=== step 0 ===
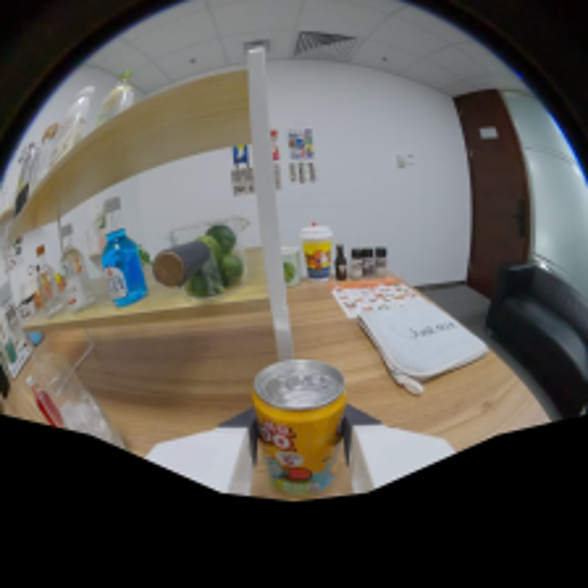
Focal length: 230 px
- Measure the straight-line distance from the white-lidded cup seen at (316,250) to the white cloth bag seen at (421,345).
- 367 mm
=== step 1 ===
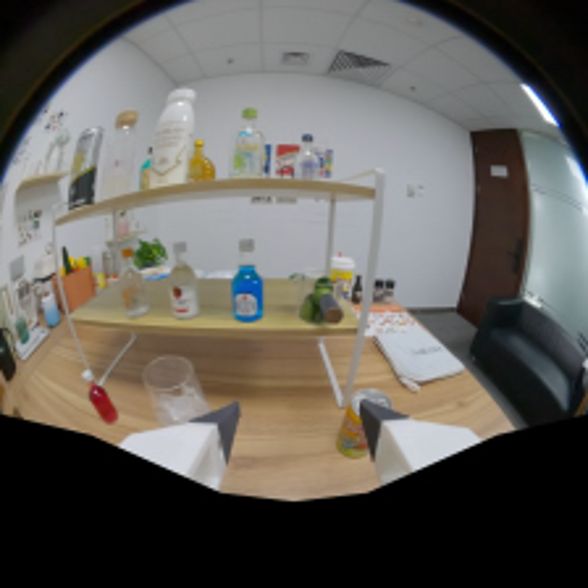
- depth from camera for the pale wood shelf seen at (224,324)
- 275 mm
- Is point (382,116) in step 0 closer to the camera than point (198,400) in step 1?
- No
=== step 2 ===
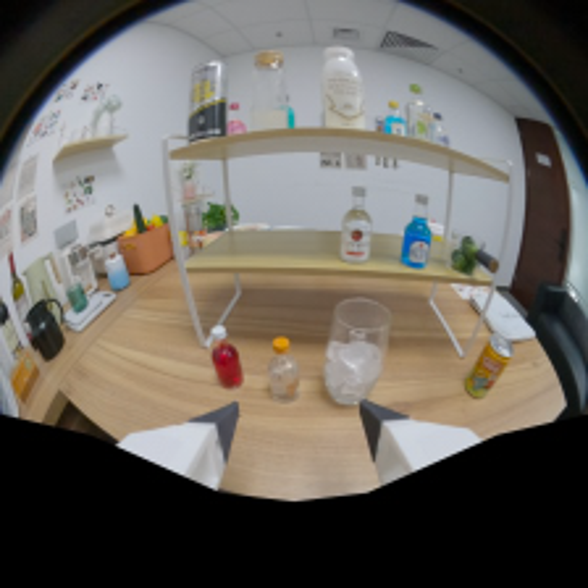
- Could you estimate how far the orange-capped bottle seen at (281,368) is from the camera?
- 259 mm
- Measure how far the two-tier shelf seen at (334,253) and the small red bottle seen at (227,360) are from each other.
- 212 mm
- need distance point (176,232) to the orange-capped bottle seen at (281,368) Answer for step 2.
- 226 mm
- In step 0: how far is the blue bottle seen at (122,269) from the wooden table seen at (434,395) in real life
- 365 mm
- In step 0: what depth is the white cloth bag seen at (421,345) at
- 299 mm
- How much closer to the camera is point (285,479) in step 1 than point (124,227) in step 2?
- 460 mm
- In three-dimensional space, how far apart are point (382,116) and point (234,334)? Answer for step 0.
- 2321 mm
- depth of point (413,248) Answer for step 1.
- 2178 mm
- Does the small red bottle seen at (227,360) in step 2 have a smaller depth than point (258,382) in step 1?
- Yes
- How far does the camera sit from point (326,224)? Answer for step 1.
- 2016 mm
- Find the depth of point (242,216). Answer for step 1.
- 1920 mm
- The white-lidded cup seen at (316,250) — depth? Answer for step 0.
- 583 mm
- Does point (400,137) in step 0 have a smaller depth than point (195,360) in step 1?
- No
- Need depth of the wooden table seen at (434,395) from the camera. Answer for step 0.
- 231 mm
